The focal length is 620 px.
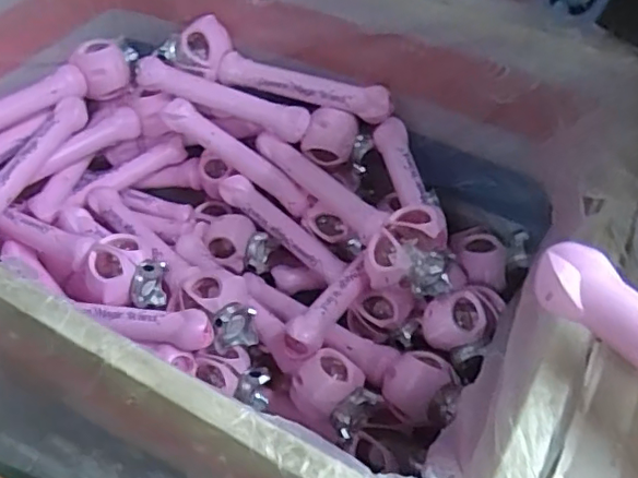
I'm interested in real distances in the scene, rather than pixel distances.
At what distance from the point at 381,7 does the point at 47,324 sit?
589 mm

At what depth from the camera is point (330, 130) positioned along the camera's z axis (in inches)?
35.75

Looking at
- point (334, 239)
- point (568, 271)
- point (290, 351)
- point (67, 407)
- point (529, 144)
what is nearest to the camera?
point (568, 271)

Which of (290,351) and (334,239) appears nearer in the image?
(290,351)

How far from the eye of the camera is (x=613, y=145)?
2.209 feet

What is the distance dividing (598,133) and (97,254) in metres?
0.58

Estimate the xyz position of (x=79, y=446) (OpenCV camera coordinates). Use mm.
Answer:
(-231, 201, 559)

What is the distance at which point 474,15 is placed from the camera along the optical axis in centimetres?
79.2

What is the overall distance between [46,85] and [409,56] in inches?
19.89

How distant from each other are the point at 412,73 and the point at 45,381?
60.4 cm

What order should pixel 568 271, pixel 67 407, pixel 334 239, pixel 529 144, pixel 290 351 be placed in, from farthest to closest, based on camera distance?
pixel 334 239
pixel 529 144
pixel 290 351
pixel 67 407
pixel 568 271

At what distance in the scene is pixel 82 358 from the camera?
0.44 m

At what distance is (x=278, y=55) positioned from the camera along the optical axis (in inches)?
36.36

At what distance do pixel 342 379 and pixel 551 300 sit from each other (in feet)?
1.14

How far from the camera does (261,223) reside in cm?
93.3

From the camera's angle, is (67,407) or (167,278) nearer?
(67,407)

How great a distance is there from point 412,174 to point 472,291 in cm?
18.2

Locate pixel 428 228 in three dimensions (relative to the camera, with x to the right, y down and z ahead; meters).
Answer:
(0.132, -0.011, 0.799)

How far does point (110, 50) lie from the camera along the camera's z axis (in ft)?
2.96

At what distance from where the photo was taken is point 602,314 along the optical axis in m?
0.43

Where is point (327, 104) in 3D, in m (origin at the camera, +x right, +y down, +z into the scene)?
(0.008, -0.190, 0.913)

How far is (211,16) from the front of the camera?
94.3cm

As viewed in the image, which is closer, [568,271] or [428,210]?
[568,271]
